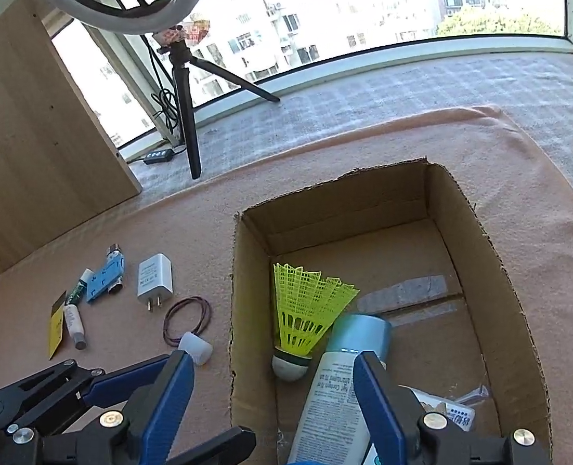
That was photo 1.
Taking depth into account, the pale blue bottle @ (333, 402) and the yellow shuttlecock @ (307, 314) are 6.4 centimeters apart.
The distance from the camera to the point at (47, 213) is 48.9 centimeters.
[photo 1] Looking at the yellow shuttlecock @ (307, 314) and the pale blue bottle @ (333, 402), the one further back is the yellow shuttlecock.
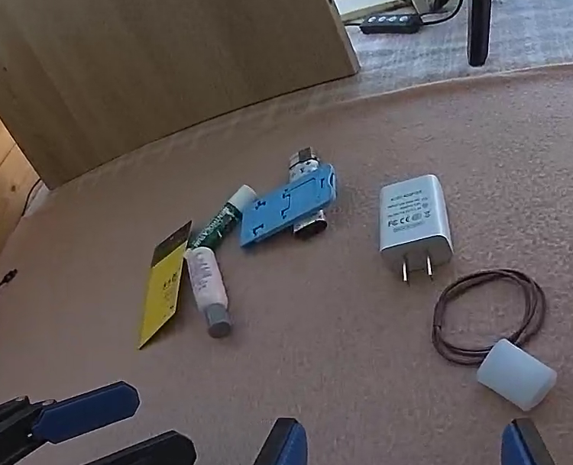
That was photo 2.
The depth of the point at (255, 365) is 26.4 centimeters.
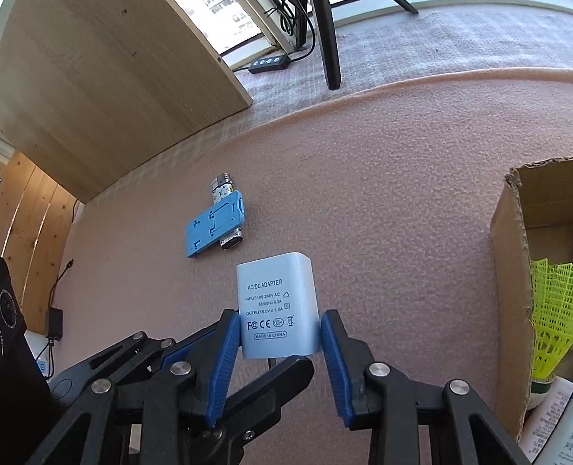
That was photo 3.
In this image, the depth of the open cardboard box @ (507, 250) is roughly 10.1 centimeters.
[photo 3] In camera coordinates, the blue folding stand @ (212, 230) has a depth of 24.2 centimeters.
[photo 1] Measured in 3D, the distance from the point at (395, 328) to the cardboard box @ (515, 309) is 9.5 centimeters.
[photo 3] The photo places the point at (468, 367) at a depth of 11.7 centimeters.
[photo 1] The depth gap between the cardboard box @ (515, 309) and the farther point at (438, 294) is 7.8 centimeters.
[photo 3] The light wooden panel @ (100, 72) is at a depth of 26.8 centimeters.
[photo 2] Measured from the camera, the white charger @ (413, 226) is 23.5 centimeters away.
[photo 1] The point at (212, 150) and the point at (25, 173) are 35.5 centimeters apart.
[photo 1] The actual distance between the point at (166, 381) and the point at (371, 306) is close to 18.1 centimeters.
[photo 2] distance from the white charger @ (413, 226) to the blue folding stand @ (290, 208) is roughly 10.0 centimeters
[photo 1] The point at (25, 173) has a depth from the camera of 43.1 centimeters.
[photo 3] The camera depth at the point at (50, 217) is 54.0 centimeters.
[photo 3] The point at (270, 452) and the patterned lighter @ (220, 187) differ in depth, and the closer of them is the point at (270, 452).
